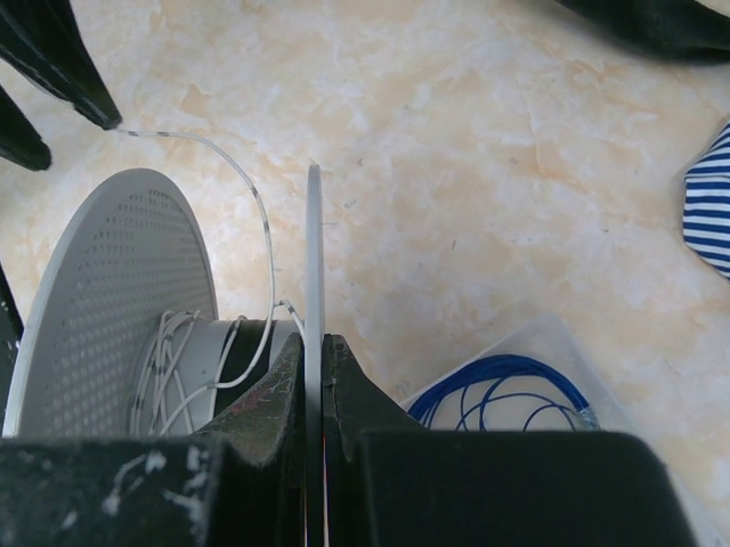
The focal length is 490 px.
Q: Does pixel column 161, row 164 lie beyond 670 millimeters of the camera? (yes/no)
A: no
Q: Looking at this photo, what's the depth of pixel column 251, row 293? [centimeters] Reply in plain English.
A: Seen from the camera, pixel column 251, row 293 lies at a depth of 40.7 centimeters.
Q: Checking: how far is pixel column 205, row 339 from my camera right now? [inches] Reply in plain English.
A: Along the camera's viewing axis, pixel column 205, row 339 is 6.8 inches out.
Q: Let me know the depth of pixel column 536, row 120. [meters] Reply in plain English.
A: The estimated depth of pixel column 536, row 120 from the camera is 0.406 meters.
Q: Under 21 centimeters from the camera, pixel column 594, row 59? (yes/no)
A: no
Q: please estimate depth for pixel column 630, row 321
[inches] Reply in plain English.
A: In this image, the depth of pixel column 630, row 321 is roughly 14.1 inches.
